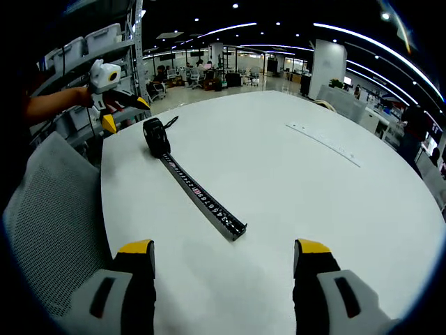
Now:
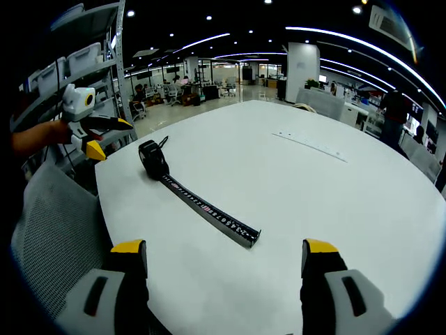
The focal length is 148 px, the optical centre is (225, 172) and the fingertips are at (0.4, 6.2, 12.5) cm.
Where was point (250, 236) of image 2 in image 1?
[235, 228]
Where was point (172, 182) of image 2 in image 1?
[170, 161]
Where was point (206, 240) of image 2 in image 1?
[190, 225]
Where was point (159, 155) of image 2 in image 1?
[161, 133]
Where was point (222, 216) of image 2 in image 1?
[211, 201]
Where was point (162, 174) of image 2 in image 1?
[163, 153]
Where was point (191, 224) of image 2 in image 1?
[179, 206]
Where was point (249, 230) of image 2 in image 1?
[235, 222]
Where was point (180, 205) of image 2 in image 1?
[173, 185]
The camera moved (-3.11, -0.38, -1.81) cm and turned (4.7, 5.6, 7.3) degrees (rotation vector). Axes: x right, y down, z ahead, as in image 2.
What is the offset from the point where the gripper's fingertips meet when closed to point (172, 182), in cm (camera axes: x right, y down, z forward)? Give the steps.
In image 1: (170, 161)
Lens distortion: small
Corrected for the turn = (170, 161) rotated by (-4.7, -5.6, -7.3) degrees = (153, 181)
Parallax in x = 153 − 172 = -19 px
Pixels from centre = 153 − 225 = -72 px
Depth = (focal length × move right − pixels from centre × move ahead) ÷ parallax = (148 × (-3.11) − (-72) × (-1.81)) ÷ (-19) = (-460.28 − 130.32) ÷ (-19) = -590.6 ÷ (-19) = 31.1 cm
Right of the camera ≈ -11.7 cm
Down from the camera ≈ 2.1 cm
From the fingertips = (right, down, depth) − fingertips = (-11.7, 2.1, 31.1) − (0.4, 6.2, 12.5) = (-12.1, -4.1, 18.6) cm
Between the fingers? no
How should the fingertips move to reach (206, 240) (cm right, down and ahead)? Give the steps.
In image 1: (190, 225)
Lens distortion: small
Corrected for the turn = (190, 225) rotated by (-4.7, -5.6, -7.3) degrees = (181, 246)
Parallax in x = 181 − 206 = -25 px
Pixels from centre = 181 − 225 = -44 px
Depth = (focal length × move right − pixels from centre × move ahead) ÷ parallax = (148 × (-3.11) − (-44) × (-1.81)) ÷ (-25) = (-460.28 − 79.64) ÷ (-25) = -539.92 ÷ (-25) = 21.6 cm
Right of the camera ≈ -3.0 cm
Down from the camera ≈ 10.7 cm
From the fingertips = (right, down, depth) − fingertips = (-3.0, 10.7, 21.6) − (0.4, 6.2, 12.5) = (-3.4, 4.5, 9.1) cm
Between the fingers? no
